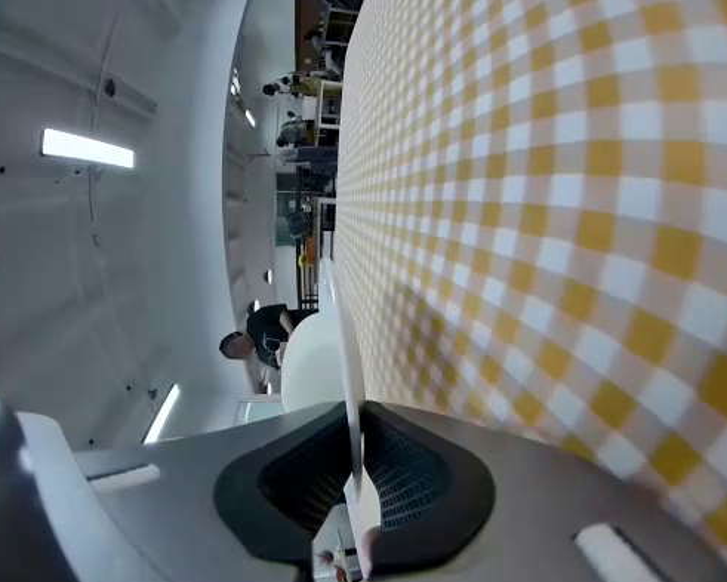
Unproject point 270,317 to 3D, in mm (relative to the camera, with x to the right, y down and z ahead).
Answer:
(-718, 207, 1636)

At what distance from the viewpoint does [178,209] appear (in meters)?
2.706

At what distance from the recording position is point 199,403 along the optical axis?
3425 mm

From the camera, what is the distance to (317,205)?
217.8 centimetres

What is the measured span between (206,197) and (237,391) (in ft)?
11.930

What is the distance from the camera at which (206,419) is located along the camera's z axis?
318.0 centimetres

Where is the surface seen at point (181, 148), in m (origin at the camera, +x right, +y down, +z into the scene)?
(-2.731, -2.123, 2.434)

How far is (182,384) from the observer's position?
3446 millimetres

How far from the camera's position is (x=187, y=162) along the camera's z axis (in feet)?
8.317

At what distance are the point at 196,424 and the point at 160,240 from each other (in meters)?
3.142

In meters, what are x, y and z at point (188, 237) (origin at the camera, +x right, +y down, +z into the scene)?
(-2.709, -0.821, 2.886)

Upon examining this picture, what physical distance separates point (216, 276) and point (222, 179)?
1498 mm

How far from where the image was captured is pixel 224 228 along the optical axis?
9.955 ft

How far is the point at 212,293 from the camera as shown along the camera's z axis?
3.257 meters

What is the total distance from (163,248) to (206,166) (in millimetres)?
1435

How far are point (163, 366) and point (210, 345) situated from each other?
95.1cm

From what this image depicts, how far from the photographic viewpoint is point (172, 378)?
3.211m
